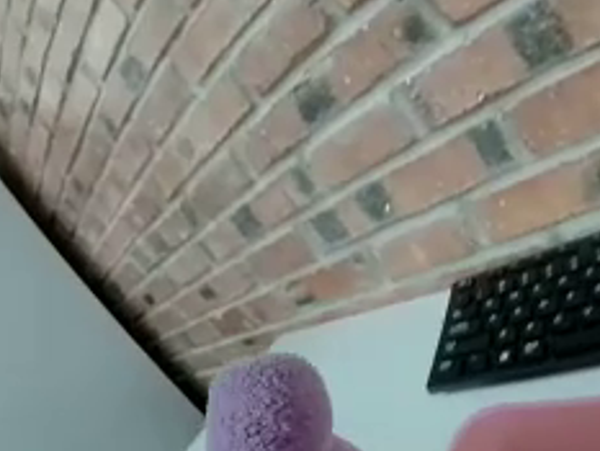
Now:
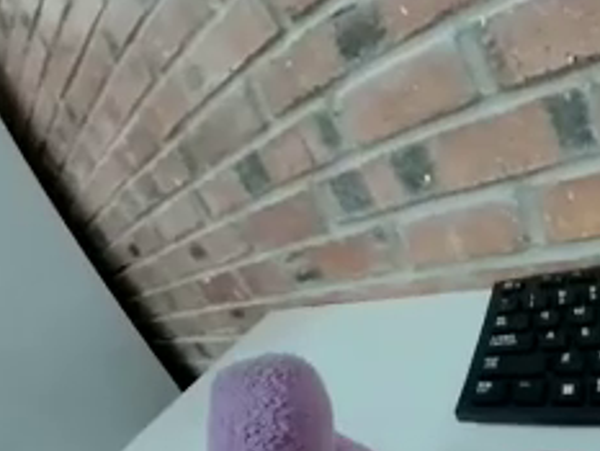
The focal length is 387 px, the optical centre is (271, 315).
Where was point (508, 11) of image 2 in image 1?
[427, 69]
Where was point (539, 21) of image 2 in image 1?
[452, 72]
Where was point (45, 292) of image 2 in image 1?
[74, 346]
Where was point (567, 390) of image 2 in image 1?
[504, 357]
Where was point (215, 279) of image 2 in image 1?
[225, 315]
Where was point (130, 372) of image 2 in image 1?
[159, 410]
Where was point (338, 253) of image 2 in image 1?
[327, 278]
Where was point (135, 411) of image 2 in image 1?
[165, 444]
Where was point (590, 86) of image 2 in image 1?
[501, 115]
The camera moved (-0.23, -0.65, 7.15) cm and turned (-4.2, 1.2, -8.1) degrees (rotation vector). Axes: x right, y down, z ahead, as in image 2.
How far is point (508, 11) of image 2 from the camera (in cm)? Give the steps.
Same point in image 1: (427, 69)
Lens distortion: too large to triangulate
Depth ≈ 18.1 cm
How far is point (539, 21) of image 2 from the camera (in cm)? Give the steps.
Same point in image 1: (452, 72)
Lens distortion: too large to triangulate
Depth ≈ 17.3 cm
